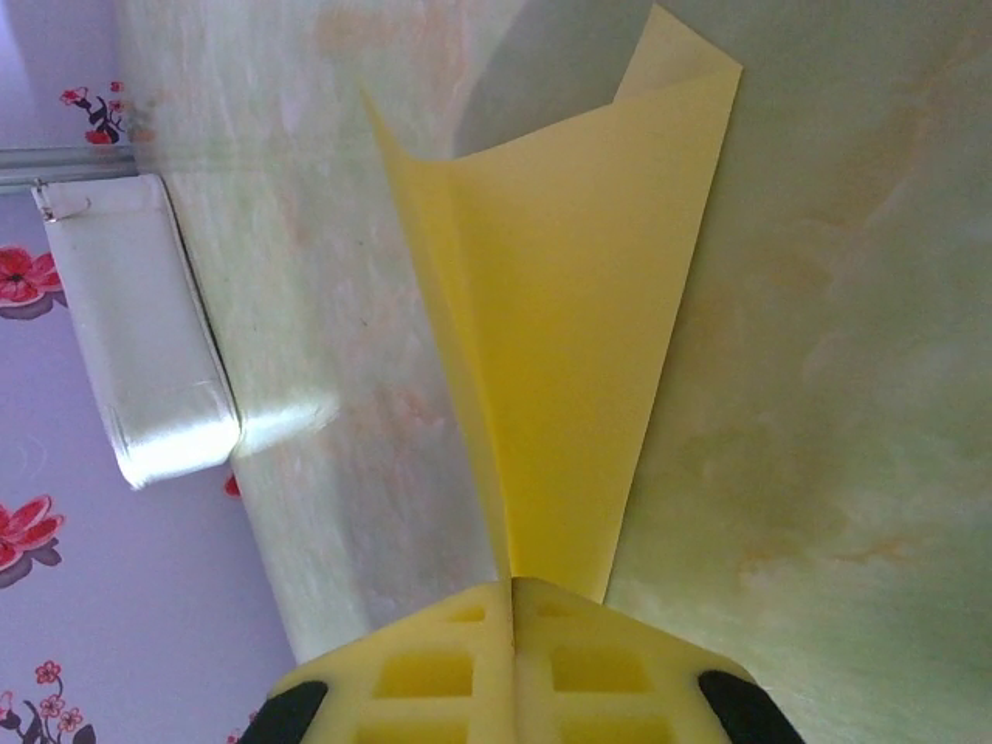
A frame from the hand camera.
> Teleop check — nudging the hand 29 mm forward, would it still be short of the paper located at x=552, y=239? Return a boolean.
True
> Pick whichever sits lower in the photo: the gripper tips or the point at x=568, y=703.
The point at x=568, y=703
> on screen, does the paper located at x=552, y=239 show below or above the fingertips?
Above
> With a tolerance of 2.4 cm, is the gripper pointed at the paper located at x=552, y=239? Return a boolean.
False
